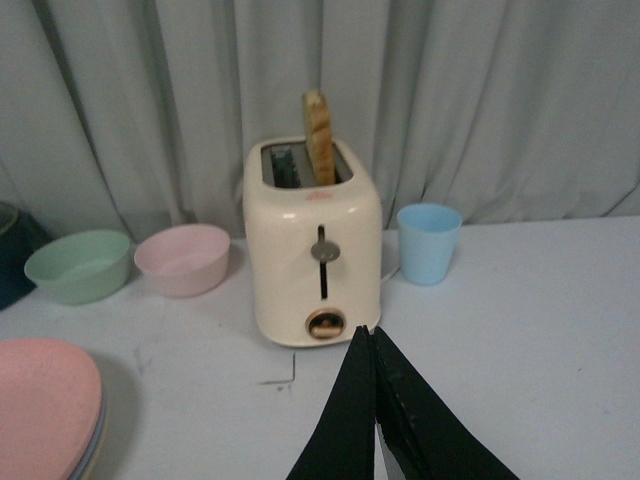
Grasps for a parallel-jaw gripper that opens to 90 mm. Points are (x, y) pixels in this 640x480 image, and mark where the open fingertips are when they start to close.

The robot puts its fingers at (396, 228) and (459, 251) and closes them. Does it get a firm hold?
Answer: No

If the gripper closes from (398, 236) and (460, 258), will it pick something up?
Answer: No

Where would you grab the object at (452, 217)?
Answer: [[391, 232], [463, 240]]

